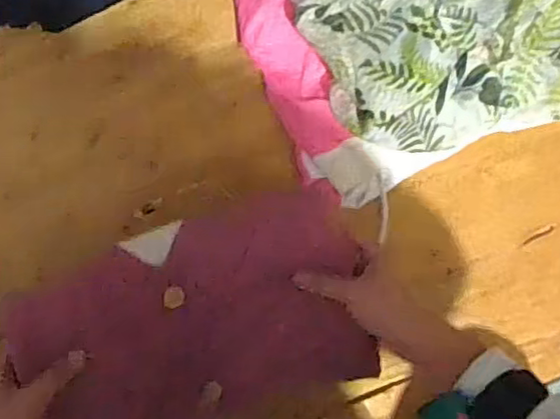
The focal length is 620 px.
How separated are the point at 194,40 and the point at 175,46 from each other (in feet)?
0.078

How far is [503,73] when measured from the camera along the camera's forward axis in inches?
27.28

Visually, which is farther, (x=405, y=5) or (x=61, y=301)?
(x=405, y=5)

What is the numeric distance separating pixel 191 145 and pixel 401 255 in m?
0.276

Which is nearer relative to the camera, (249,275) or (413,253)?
(249,275)

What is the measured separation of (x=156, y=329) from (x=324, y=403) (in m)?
0.227

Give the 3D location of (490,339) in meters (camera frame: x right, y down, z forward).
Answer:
(0.236, 0.147, 0.723)

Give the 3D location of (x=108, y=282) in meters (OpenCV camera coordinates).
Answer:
(-0.162, 0.069, 0.581)

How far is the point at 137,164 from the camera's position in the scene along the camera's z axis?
722 millimetres

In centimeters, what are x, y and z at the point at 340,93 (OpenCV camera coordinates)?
(6.5, -12.8, 68.8)

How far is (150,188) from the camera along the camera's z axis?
72.1cm

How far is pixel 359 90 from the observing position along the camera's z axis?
2.205 ft

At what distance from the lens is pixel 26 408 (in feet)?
1.748

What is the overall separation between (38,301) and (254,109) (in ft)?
1.074

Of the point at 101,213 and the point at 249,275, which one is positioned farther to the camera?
the point at 101,213

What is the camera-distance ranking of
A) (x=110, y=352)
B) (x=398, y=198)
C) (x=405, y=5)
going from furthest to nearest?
1. (x=398, y=198)
2. (x=405, y=5)
3. (x=110, y=352)

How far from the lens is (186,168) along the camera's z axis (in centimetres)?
72.3

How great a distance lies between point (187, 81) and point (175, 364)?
338 millimetres

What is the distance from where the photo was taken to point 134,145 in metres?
0.725

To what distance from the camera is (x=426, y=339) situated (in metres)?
0.725

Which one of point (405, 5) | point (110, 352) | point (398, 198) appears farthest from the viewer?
point (398, 198)

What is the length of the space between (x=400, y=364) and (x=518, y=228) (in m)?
0.210

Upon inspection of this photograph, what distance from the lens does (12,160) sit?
27.97 inches
